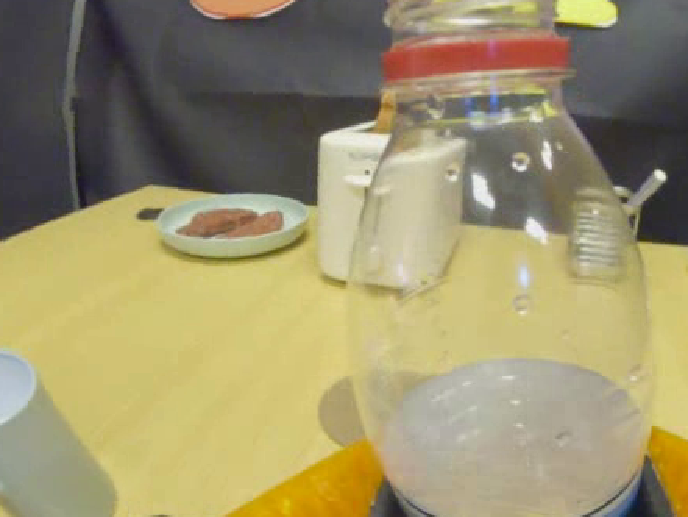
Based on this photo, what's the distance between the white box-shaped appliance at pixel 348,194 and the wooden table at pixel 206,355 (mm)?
215mm.
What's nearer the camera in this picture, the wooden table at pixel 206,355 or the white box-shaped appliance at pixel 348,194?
The wooden table.
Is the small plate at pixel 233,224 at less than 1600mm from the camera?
Yes.
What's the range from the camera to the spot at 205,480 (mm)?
253mm.
